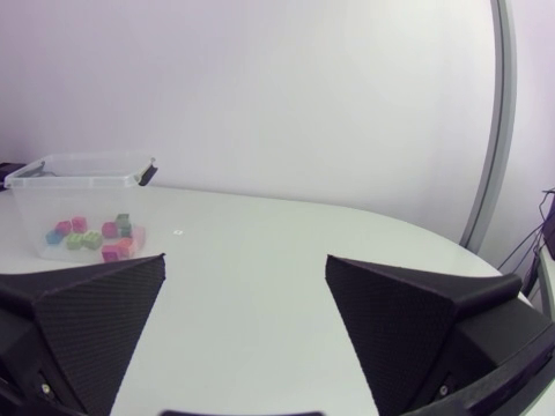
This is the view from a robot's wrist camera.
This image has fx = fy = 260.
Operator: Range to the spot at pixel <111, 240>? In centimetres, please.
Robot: 38.4 centimetres.
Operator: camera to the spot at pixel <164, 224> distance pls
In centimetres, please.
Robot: 58.1 centimetres.
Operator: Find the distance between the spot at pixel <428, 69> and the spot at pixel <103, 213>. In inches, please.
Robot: 35.7 inches.
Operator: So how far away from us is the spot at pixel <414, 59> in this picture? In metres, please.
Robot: 0.620 metres.
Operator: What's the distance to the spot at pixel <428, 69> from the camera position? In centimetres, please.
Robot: 63.0 centimetres.
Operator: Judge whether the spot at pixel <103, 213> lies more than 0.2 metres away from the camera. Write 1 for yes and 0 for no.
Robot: 1
